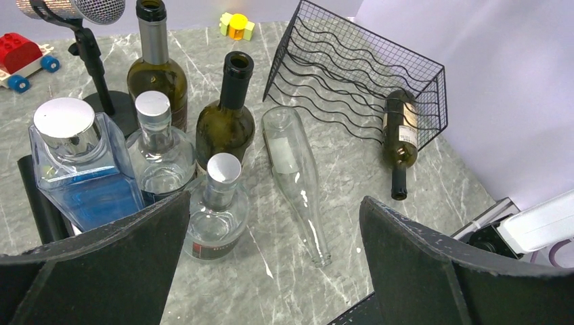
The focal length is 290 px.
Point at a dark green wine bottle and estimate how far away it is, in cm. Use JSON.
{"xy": [399, 120], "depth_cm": 64.9}
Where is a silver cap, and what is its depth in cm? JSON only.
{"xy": [64, 116], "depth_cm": 19.1}
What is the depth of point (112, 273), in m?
0.08
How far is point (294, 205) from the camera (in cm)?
55.6
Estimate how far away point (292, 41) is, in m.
0.79
